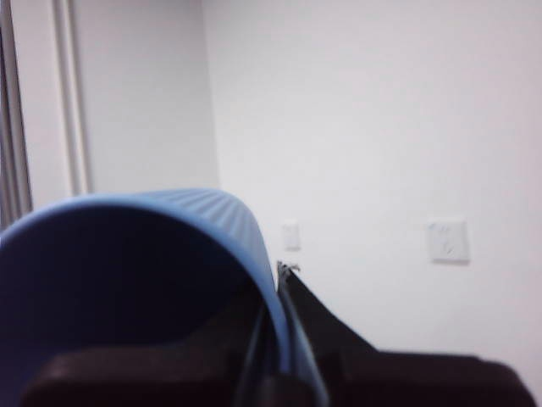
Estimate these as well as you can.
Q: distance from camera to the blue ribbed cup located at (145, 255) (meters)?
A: 0.169
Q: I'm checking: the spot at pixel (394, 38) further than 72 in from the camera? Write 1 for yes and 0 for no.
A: 0
